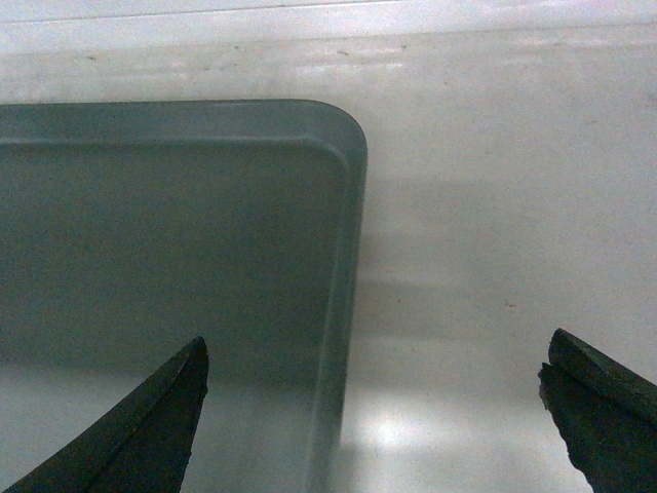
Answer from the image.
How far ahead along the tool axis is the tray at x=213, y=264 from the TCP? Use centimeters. 6
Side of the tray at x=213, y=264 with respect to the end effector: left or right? left
